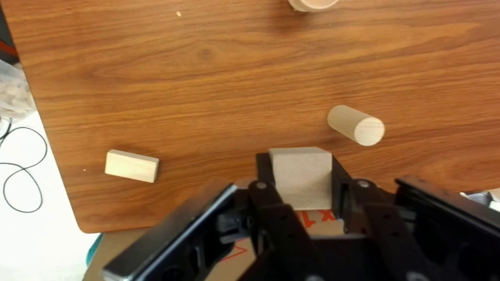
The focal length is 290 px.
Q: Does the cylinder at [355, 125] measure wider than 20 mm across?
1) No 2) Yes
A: 2
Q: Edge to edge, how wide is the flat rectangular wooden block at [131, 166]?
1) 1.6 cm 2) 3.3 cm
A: 2
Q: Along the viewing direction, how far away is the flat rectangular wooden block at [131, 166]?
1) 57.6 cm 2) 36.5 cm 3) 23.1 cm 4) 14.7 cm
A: 2
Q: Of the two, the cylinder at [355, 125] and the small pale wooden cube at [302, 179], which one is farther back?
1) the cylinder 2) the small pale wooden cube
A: 1
